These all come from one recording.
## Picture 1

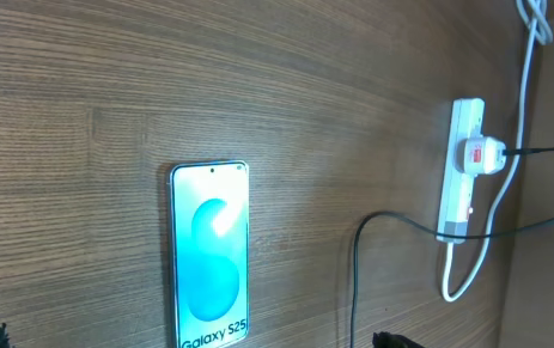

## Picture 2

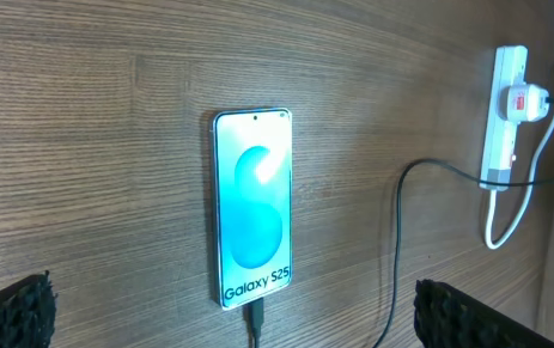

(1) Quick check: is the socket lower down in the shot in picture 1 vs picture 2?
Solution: yes
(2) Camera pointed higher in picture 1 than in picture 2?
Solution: yes
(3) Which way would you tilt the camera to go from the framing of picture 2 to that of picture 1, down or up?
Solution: up
